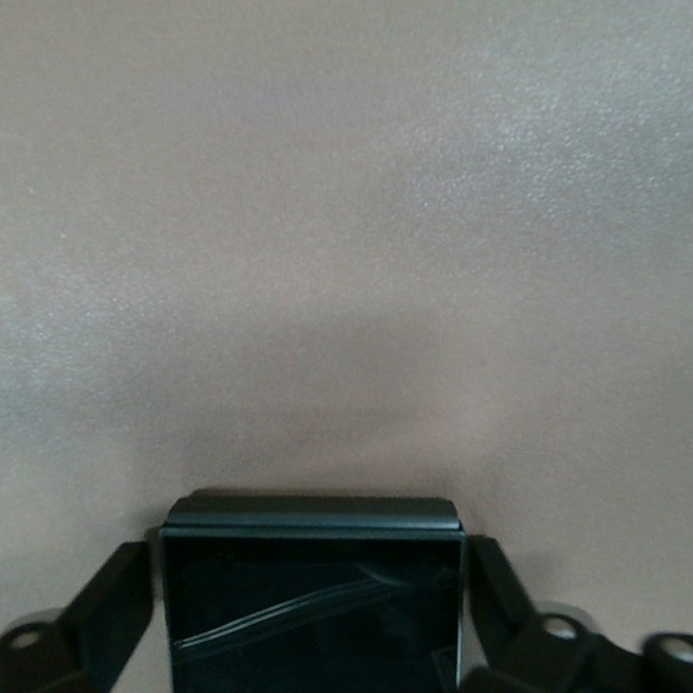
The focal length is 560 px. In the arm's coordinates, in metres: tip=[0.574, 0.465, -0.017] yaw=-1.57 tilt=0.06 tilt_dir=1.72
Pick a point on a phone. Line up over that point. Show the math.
Phone: pixel (309, 599)
Going straight down, the gripper lands at: (310, 552)
Gap right in the picture ≈ 0.004 m
Gap up in the picture ≈ 0.006 m, after correcting for the viewing angle (in raw pixels, the point is below the landing spot)
Picture right, in the arm's axes = (cos(yaw), sin(yaw)) = (cos(-1.57), sin(-1.57)) = (0.001, -1.000)
Picture up, in the arm's axes = (-sin(yaw), cos(yaw)) = (1.000, 0.001)
Move = gap right × picture right + gap up × picture up = 0.004 × (0.001, -1.000) + 0.006 × (1.000, 0.001) = (0.006, -0.004) m
Target = tip + move = (0.574, 0.465) + (0.006, -0.004) = (0.580, 0.461) m
Distance to move = √(0.006² + (-0.004)²) = 0.007 m
Already lined up (within 0.02 m)? 0.007 < 0.02, so yes
